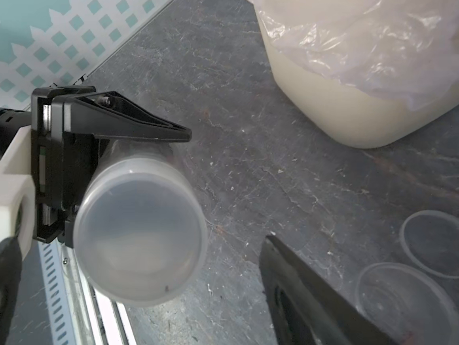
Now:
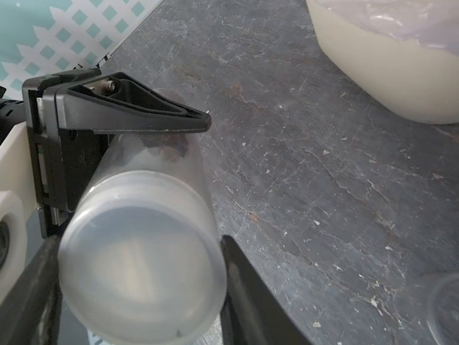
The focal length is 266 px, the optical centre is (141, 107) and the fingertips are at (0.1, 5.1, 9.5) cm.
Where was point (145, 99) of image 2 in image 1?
[137, 113]
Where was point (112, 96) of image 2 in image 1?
[111, 108]
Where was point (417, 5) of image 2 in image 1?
[338, 55]
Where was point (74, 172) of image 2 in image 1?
[71, 172]
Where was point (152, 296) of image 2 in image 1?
[151, 264]
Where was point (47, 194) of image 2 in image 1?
[43, 193]
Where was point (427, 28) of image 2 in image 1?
[345, 71]
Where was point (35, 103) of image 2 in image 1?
[41, 109]
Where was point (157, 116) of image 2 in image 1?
[149, 127]
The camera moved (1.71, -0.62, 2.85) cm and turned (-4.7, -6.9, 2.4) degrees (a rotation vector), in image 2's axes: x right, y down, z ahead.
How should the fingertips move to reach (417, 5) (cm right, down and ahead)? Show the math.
In image 1: (338, 55)
Lens distortion: small
Without the rotation = (338, 55) rotated by (4.7, 6.9, -2.4) degrees = (395, 15)
Disparity in x = 395 - 417 = -22 px
Pixels from centre = 395 - 141 = 254 px
Depth = (focal length * move right - pixels from centre * move ahead) / disparity = (266 * 1.71 - 254 * 2.85) / (-22) = (454.86 - 723.9) / (-22) = -269.04 / (-22) = 12.2 cm
Right of the camera: about 12.7 cm
Down from the camera: about -4.3 cm
From the fingertips = (right, down, depth) - fingertips = (12.7, -4.3, 12.2) - (0.1, 5.1, 9.5) = (12.6, -9.4, 2.7) cm
Between the fingers? no
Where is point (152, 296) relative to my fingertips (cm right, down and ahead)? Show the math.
In image 1: (151, 264)
Lens distortion: small
Without the rotation = (151, 264) rotated by (4.7, 6.9, -2.4) degrees = (188, 236)
Disparity in y = 236 - 296 = -60 px
Pixels from centre = 236 - 107 = 129 px
Depth = (focal length * move down - pixels from centre * move ahead) / disparity = (266 * (-0.62) - 129 * 2.85) / (-60) = (-164.92 - 367.65) / (-60) = -532.57 / (-60) = 8.9 cm
Right of the camera: about 0.4 cm
Down from the camera: about 5.9 cm
From the fingertips = (right, down, depth) - fingertips = (0.4, 5.9, 8.9) - (0.1, 5.1, 9.5) = (0.3, 0.8, -0.6) cm
Between the fingers? yes
